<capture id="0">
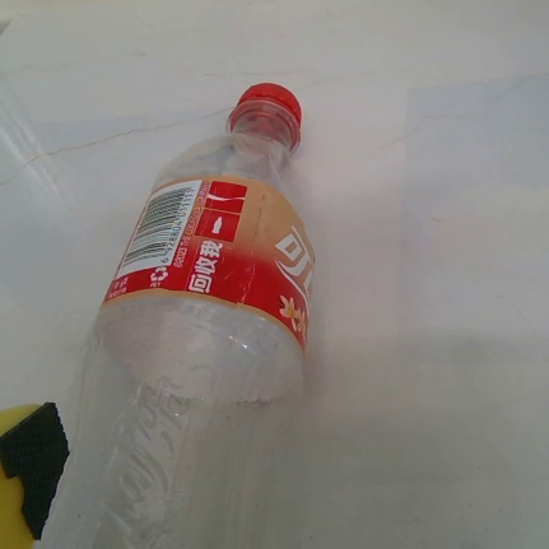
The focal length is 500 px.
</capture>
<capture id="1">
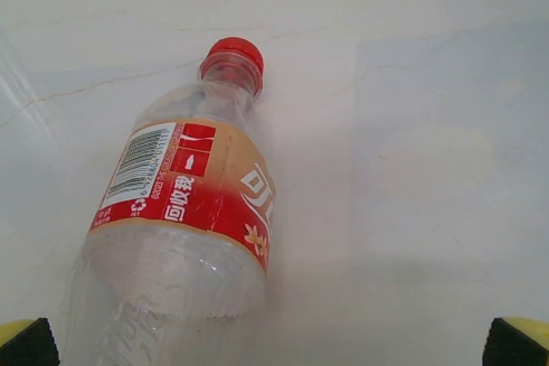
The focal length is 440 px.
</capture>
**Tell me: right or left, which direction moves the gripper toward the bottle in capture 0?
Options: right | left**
left

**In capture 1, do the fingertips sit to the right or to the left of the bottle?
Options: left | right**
right

